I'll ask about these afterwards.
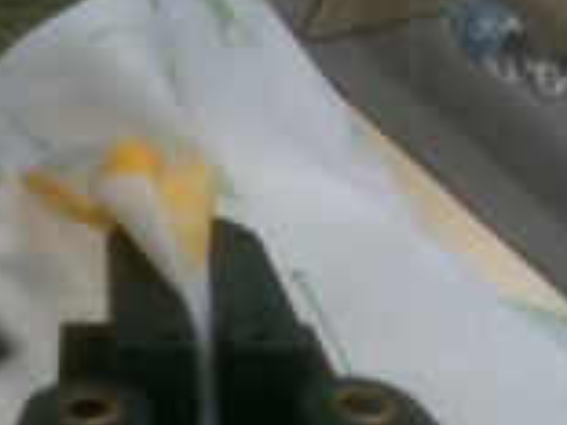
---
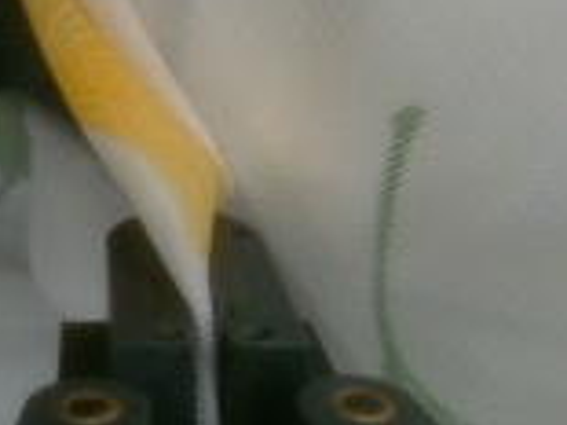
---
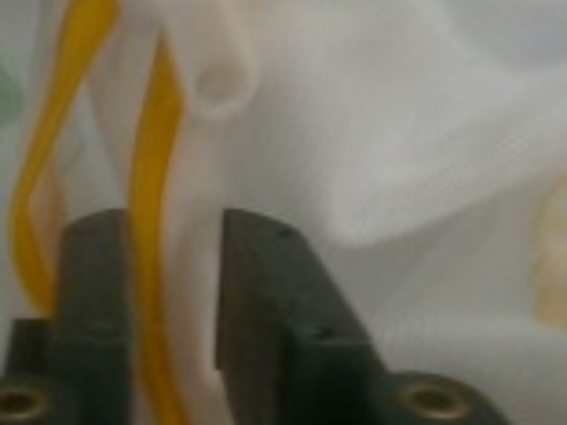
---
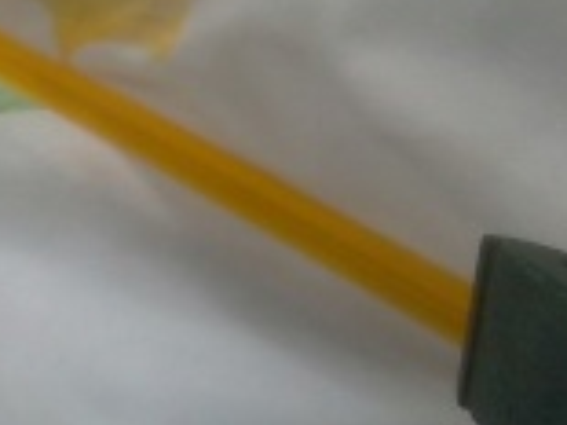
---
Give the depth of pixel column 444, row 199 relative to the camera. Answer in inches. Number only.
6.9
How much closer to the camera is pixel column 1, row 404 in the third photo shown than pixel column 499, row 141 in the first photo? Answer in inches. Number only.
78.1
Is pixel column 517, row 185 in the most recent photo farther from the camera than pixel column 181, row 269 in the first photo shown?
Yes
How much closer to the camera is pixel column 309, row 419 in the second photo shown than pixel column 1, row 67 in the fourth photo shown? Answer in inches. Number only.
4.5
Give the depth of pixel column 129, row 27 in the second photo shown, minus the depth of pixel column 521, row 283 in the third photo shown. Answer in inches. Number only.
-2.2
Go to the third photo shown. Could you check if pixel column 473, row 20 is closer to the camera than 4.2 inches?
No
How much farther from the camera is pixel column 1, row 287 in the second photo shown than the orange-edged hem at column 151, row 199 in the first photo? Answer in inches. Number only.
2.2
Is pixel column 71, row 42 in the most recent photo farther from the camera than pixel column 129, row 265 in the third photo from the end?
Yes
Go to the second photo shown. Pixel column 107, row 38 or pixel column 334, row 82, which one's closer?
pixel column 107, row 38
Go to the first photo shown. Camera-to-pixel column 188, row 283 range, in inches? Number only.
3.5
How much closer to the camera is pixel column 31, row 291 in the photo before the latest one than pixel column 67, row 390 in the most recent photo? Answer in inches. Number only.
1.2
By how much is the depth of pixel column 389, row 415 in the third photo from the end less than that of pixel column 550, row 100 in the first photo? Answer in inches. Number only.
87.6
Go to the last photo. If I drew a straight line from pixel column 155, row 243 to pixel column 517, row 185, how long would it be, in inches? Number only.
2.9
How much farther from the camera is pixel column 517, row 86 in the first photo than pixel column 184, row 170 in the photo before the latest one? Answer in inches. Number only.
85.6
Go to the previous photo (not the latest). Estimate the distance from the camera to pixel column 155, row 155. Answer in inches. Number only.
4.1
